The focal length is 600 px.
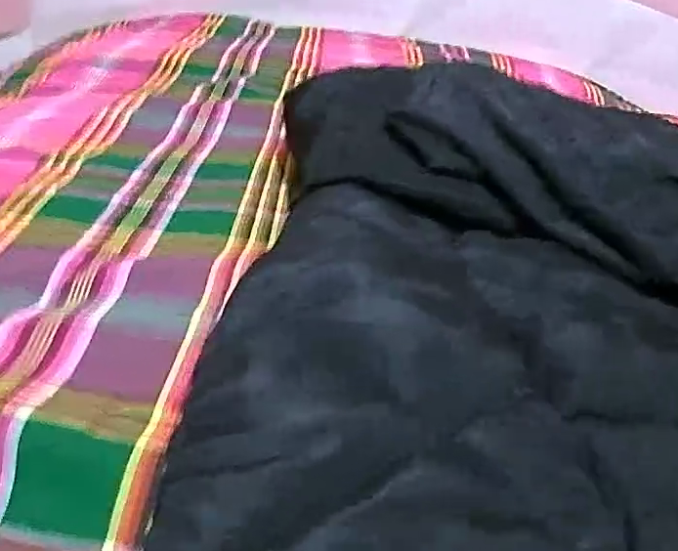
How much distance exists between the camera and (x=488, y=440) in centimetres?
15.6

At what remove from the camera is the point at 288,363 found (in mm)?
160

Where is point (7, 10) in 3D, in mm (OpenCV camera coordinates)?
(-521, -495, 847)

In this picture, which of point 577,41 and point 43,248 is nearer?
point 43,248

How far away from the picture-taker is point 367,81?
365mm

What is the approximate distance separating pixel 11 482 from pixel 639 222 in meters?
0.293

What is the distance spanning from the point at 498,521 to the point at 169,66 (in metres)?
0.592

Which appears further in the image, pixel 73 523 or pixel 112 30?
pixel 112 30

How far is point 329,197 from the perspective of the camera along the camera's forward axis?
28.6 cm

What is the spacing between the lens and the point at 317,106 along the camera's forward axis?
35.3cm

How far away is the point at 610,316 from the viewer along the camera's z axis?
0.780 feet

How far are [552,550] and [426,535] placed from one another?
39mm

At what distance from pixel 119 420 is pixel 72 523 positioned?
0.133 ft

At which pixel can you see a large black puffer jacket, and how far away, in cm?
[558, 442], 16.7 cm

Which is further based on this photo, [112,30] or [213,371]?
[112,30]

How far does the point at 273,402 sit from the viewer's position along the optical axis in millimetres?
145

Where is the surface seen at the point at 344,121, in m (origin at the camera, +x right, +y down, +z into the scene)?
(0.005, -0.088, 0.332)

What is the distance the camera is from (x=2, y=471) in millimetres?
150
